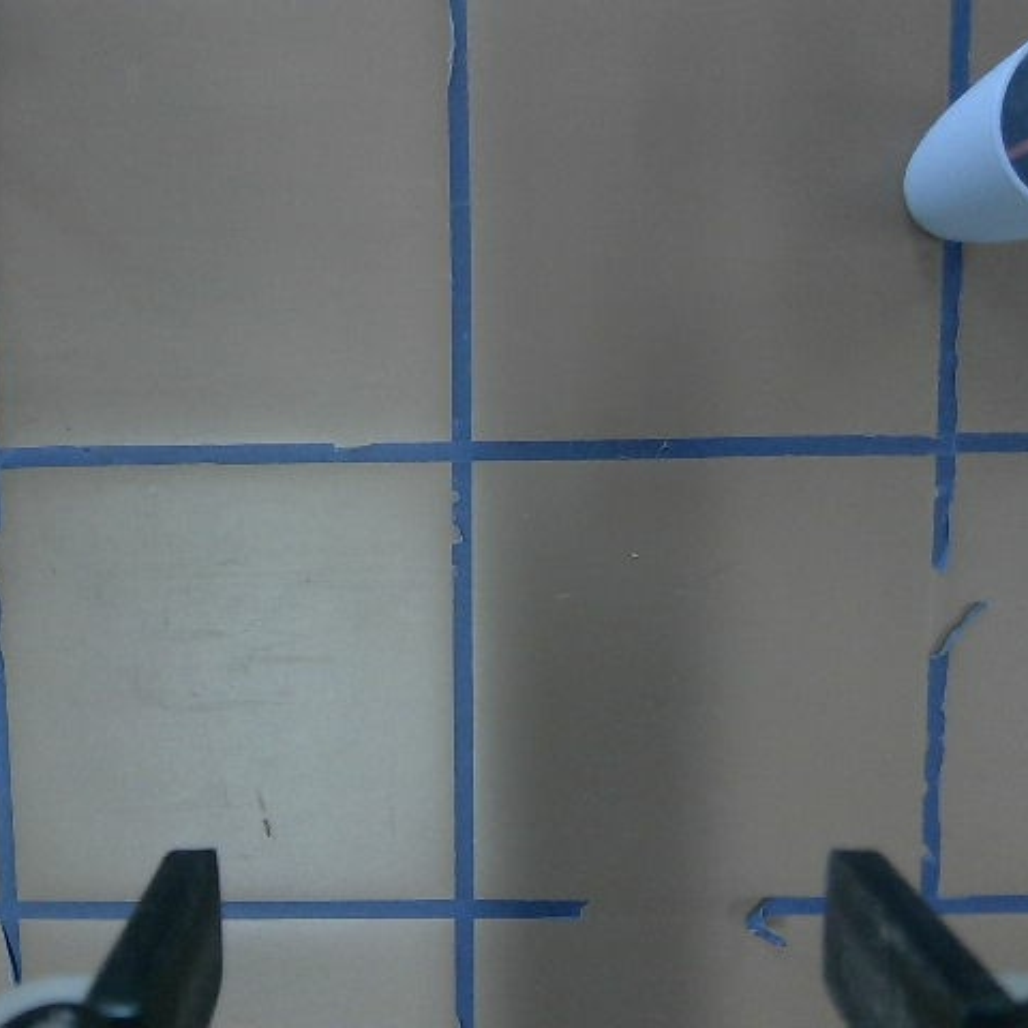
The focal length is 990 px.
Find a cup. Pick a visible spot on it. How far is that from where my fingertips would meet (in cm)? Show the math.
Where the fingertips would meet: at (515, 874), depth ~ 16.0 cm
Cup: at (977, 187), depth ~ 41.1 cm
Ahead = object depth - fingertip depth = 41.1 - 16.0 = 25.1 cm
Right of the fingertips ~ 21.1 cm
Down from the fingertips ~ -19.5 cm
Total distance = sqrt(ahead**2 + right**2 + down**2) = sqrt(25.1**2 + 21.1**2 + (-19.5)**2) = 38.2 cm
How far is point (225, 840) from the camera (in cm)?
52.0
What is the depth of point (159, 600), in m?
0.509
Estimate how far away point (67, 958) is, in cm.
52.8
